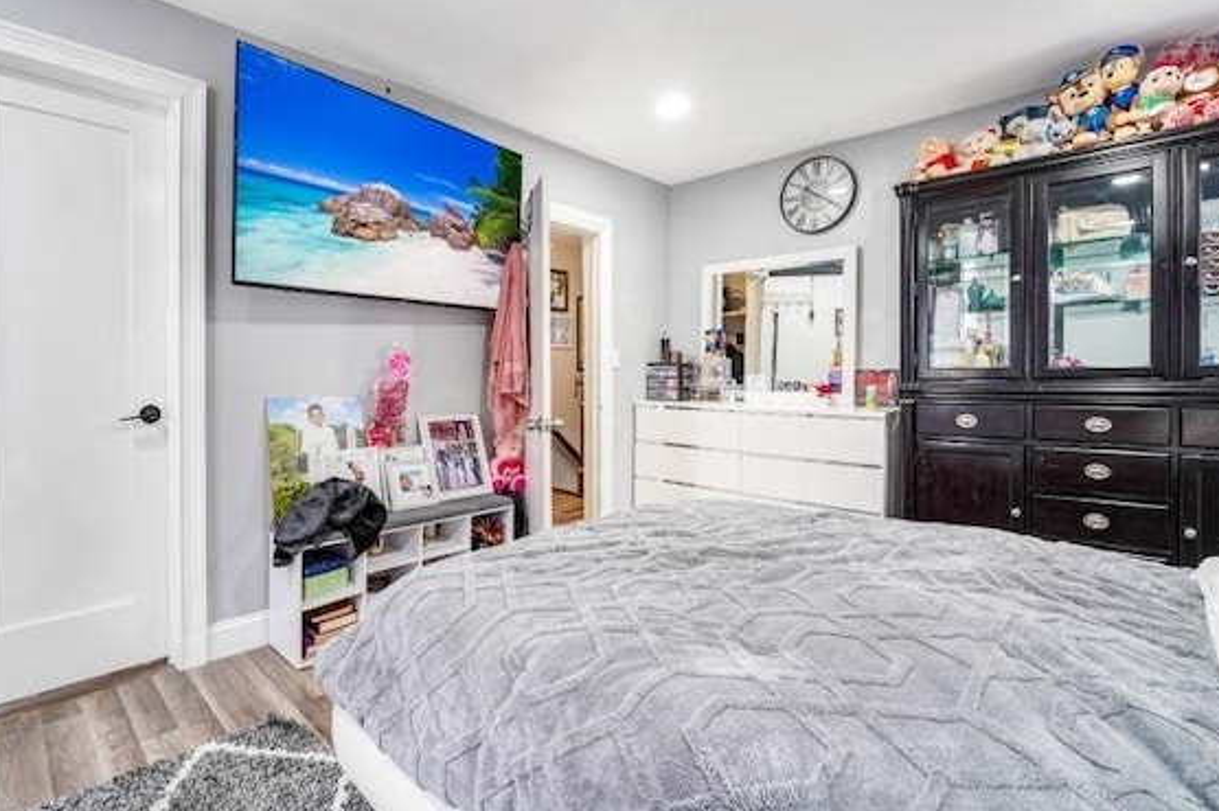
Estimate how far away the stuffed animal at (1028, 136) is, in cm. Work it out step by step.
Endpoints: (999, 131), (1068, 131)
Actual size ≈ 30.5 cm
Size in pixels = 1068 − 999 = 69 px
Focal length ≈ 610 px
Depth = focal length × actual size / size in pixels = 610 × 30.5 / 69 = 269.6 cm
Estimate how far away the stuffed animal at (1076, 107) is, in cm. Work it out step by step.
Endpoints: (1080, 69), (1080, 146)
Actual size ≈ 31.8 cm
Size in pixels = 146 − 69 = 77 px
Depth = focal length × actual size / size in pixels = 610 × 31.8 / 77 = 251.9 cm
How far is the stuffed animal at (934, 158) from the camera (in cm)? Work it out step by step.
Endpoints: (916, 161), (958, 161)
Actual size ≈ 20.3 cm
Size in pixels = 958 − 916 = 42 px
Depth = focal length × actual size / size in pixels = 610 × 20.3 / 42 = 294.8 cm
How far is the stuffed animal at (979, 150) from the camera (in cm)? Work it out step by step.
Endpoints: (955, 146), (1003, 146)
Actual size ≈ 22.6 cm
Size in pixels = 1003 − 955 = 48 px
Depth = focal length × actual size / size in pixels = 610 × 22.6 / 48 = 287.2 cm
